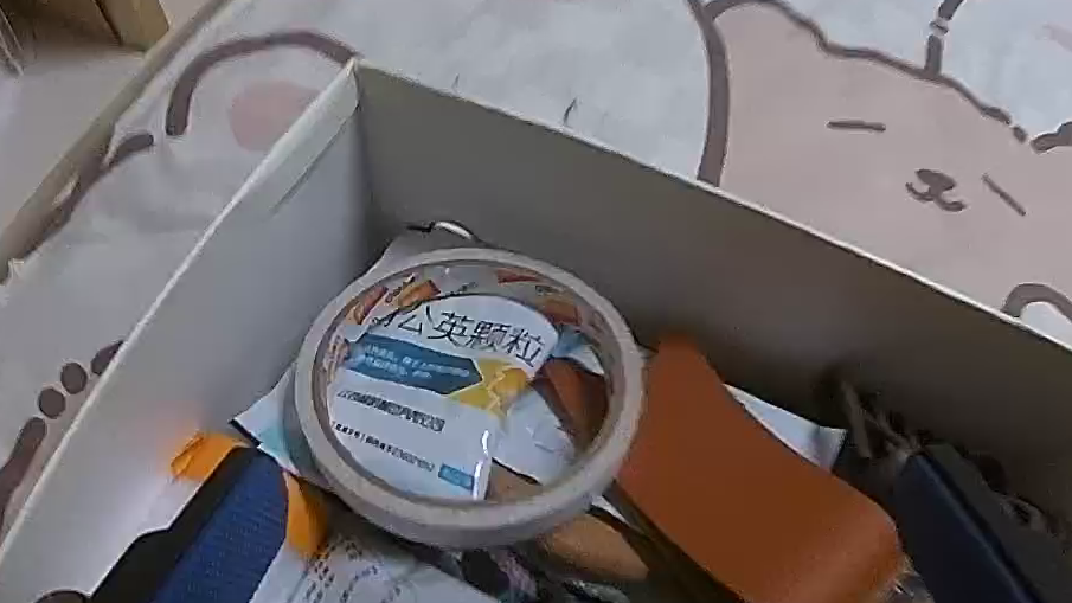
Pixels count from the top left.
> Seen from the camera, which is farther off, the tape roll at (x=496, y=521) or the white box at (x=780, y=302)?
the white box
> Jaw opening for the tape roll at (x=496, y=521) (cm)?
8.8 centimetres
